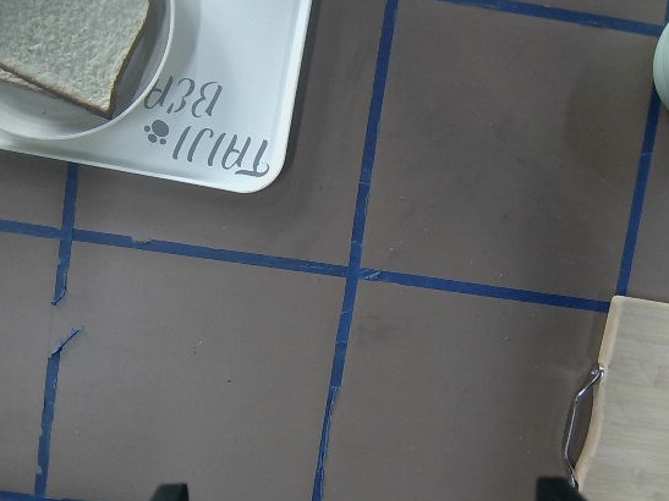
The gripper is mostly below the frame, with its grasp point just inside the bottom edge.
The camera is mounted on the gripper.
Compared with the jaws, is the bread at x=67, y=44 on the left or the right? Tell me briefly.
Left, no doubt.
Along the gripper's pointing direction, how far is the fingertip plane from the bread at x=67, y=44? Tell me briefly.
Something like 29.3 centimeters.
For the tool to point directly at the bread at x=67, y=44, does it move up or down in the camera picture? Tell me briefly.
Go up to aim at the bread at x=67, y=44.
